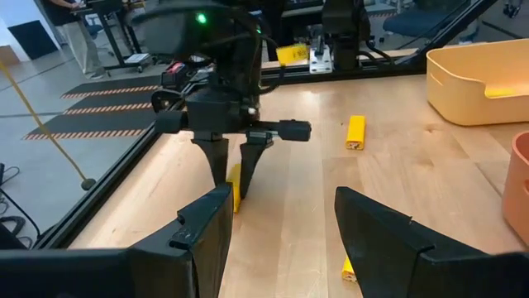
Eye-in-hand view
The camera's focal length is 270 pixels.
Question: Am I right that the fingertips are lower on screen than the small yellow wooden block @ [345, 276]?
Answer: No

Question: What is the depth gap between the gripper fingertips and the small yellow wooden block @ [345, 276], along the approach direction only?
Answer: Around 90 millimetres

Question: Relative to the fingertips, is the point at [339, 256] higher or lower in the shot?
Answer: Lower

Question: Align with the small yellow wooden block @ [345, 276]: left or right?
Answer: Right

